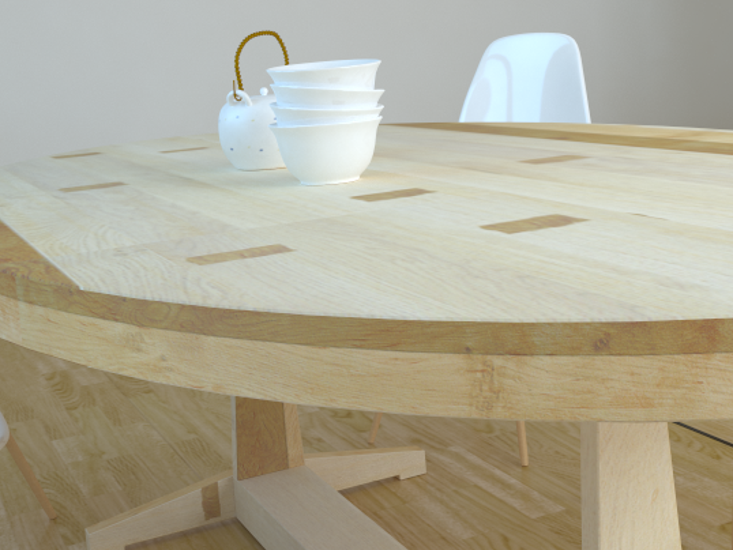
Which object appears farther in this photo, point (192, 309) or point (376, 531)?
point (376, 531)

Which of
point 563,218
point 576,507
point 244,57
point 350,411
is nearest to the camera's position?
point 563,218

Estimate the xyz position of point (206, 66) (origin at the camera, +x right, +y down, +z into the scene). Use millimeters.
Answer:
(-663, -867, 5028)

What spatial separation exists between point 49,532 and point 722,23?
4642mm

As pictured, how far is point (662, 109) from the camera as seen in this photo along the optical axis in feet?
19.5

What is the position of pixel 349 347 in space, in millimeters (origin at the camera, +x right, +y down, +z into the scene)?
(-11, 49, 844)

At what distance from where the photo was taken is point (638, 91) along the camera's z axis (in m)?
5.87

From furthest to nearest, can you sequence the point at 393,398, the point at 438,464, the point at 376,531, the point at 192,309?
1. the point at 438,464
2. the point at 376,531
3. the point at 192,309
4. the point at 393,398

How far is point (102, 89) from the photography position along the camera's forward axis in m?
4.89

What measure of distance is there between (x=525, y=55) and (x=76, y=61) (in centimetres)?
246

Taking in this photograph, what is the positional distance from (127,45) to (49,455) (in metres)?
2.35

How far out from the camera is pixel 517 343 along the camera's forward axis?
782 mm

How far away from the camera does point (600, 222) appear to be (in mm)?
1115

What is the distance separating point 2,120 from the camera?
476cm

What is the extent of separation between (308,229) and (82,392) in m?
2.40

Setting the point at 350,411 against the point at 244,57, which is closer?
the point at 350,411

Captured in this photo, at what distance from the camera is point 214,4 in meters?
5.00

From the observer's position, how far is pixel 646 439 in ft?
3.99

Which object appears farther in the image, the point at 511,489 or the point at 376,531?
the point at 511,489

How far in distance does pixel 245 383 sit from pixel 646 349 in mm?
304

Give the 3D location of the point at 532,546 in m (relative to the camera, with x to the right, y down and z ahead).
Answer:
(0.30, 0.48, 2.19)

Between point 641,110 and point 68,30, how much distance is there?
276 centimetres

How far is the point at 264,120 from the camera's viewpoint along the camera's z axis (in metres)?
1.81
